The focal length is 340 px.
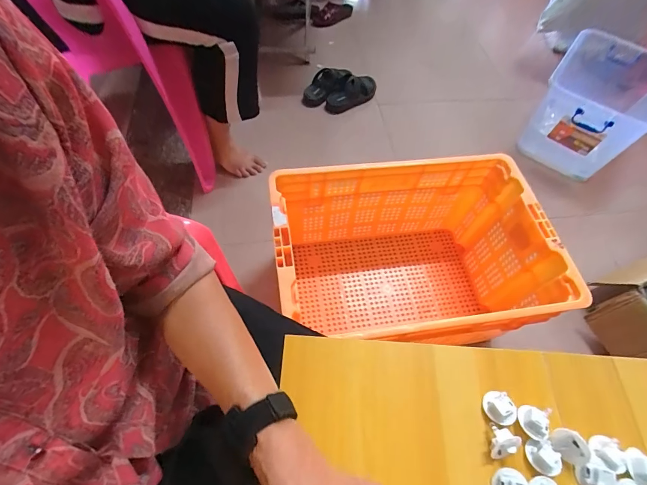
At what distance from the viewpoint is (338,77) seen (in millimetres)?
1411

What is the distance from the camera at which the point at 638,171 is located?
123.0cm

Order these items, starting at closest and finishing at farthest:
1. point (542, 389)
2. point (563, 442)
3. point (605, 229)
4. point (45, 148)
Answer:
1. point (45, 148)
2. point (563, 442)
3. point (542, 389)
4. point (605, 229)

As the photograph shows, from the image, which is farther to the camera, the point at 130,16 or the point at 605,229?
the point at 605,229

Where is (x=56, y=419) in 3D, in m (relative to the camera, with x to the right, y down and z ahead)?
(-0.211, 0.140, 0.272)

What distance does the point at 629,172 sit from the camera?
122.7cm

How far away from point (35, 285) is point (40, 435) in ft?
0.44

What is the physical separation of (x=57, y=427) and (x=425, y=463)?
1.068 feet

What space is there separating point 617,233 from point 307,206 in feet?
3.23

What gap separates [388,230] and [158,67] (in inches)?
29.41

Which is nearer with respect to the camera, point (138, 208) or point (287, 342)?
point (138, 208)

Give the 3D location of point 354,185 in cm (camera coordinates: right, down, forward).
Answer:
(7.8, -14.0, 84.6)

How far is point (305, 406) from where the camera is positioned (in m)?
0.36

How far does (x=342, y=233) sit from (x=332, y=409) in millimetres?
698

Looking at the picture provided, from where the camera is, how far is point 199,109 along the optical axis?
1.01 meters

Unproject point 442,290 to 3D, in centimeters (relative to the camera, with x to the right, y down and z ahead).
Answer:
(34.1, 13.7, 98.6)

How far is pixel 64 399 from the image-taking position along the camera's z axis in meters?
0.27

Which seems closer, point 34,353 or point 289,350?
point 34,353

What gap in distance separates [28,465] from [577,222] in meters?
1.33

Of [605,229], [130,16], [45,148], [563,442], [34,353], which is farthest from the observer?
[605,229]

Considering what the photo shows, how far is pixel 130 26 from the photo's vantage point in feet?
2.34

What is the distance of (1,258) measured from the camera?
0.19m

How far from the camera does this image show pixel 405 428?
13.61 inches
